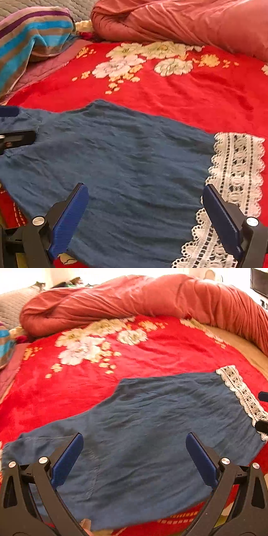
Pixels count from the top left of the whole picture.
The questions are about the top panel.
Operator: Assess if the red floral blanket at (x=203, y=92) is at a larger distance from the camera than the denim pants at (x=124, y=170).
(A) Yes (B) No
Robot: (A)
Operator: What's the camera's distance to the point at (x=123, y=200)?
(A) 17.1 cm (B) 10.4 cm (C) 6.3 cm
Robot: (A)
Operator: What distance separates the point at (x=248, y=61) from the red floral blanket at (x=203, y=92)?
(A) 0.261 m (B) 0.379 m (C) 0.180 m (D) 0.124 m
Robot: (A)
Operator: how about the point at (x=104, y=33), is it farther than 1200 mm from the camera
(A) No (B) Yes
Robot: (A)
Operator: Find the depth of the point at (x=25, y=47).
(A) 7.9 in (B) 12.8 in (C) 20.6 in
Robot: (C)
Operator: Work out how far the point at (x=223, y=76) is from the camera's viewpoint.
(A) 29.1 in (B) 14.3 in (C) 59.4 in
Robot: (B)
